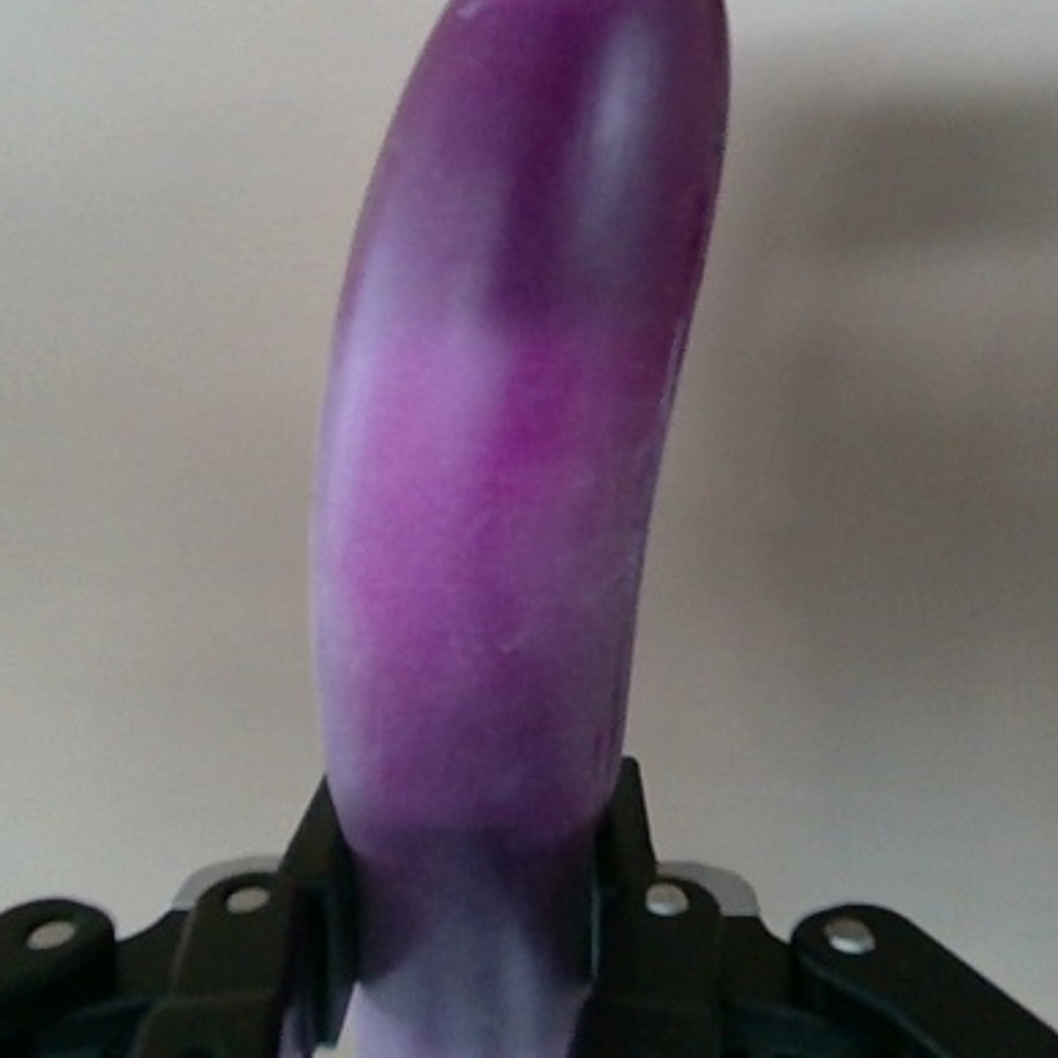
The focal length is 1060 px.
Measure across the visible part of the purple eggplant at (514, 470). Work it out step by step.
Real size ≈ 3.4 cm
Edges: (324, 439), (652, 493)
Apparent size = sqrt((652 - 324)^2 + (493 - 439)^2) = 332 px
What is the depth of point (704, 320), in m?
0.24
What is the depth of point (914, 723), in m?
0.26
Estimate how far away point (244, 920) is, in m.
0.11
